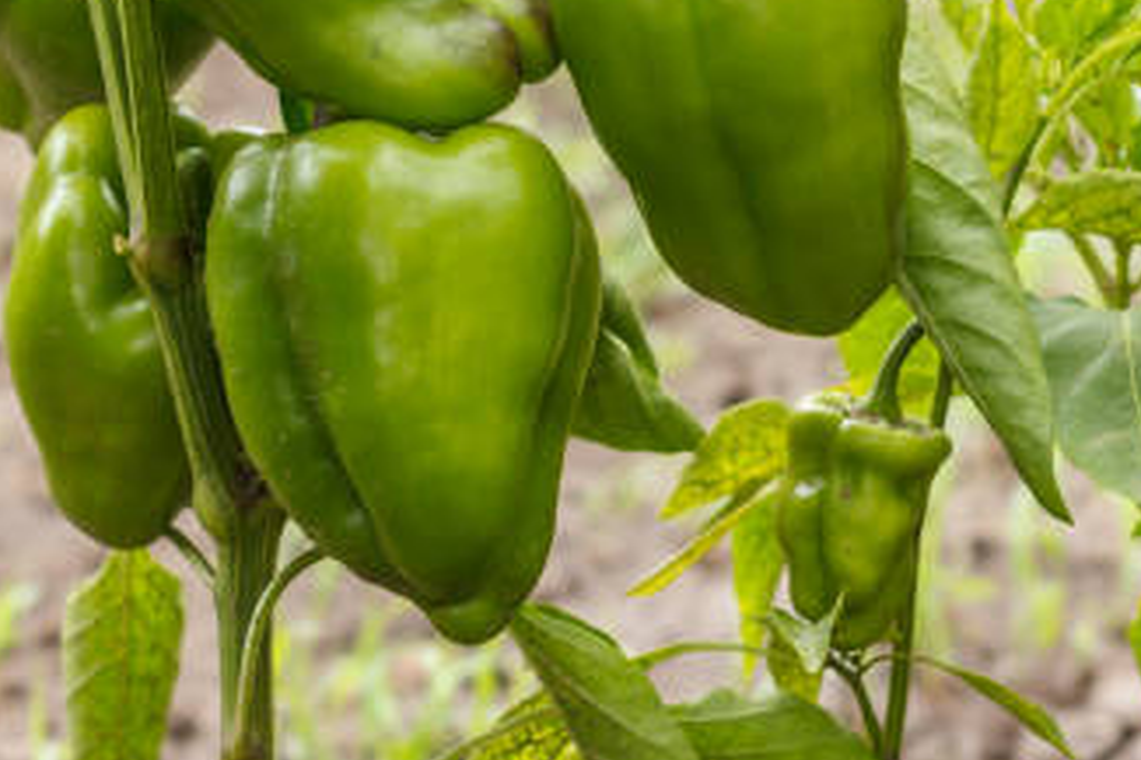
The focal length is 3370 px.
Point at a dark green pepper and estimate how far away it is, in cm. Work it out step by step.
Location: (407, 351)
Edge pixels: (358, 124), (474, 639)
Apparent span = sqrt((474 - 358)**2 + (639 - 124)**2) = 528 px
True span ~ 9.6 cm
Depth = focal length * true span / apparent span = 3370 * 9.6 / 528 = 61.3 cm
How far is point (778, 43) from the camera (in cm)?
61.0
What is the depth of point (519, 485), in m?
0.623
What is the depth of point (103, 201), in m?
0.662
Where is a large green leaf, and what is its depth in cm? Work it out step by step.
Location: (971, 271)
Edge pixels: (915, 15), (1051, 513)
Apparent span = sqrt((1051 - 915)**2 + (513 - 15)**2) = 516 px
True span ~ 9.7 cm
Depth = focal length * true span / apparent span = 3370 * 9.7 / 516 = 63.4 cm
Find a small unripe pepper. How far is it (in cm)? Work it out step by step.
Location: (855, 516)
Edge pixels: (848, 646), (859, 418)
Apparent span = sqrt((859 - 848)**2 + (646 - 418)**2) = 228 px
True span ~ 4.6 cm
Depth = focal length * true span / apparent span = 3370 * 4.6 / 228 = 68.0 cm
